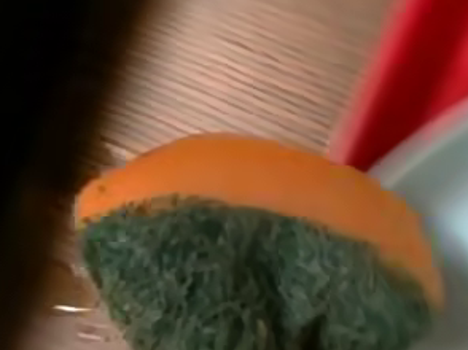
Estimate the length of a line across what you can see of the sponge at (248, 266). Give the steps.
Real size ≈ 4.4 cm
Endpoints: (130, 346), (374, 183)
Size in pixels = √((374 − 130)² + (346 − 183)²) = 293 px
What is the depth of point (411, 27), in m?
0.112
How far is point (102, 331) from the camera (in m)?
0.145
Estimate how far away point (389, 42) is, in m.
0.113
